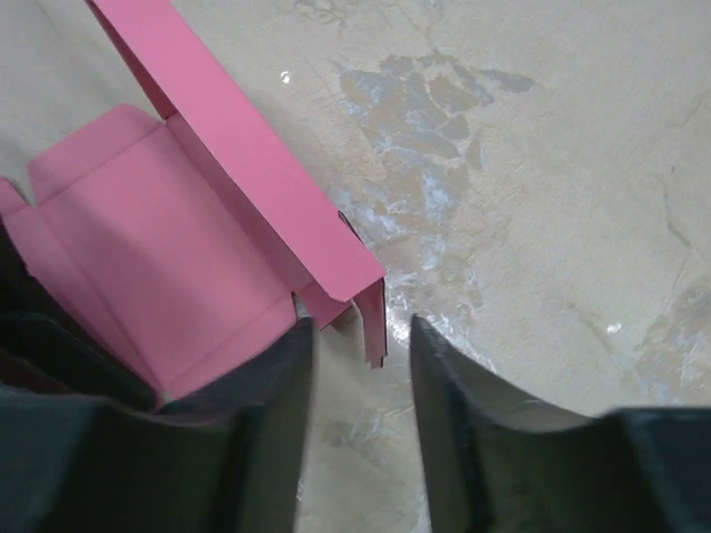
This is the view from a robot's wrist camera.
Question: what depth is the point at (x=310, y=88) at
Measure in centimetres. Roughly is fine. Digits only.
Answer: 25

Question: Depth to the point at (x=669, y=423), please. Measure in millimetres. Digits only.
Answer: 32

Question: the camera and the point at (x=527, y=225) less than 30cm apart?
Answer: yes

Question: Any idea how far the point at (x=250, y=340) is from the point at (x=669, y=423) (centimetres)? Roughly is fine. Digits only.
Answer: 21

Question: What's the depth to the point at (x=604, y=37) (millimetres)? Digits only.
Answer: 273

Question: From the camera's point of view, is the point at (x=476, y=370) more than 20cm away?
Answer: no

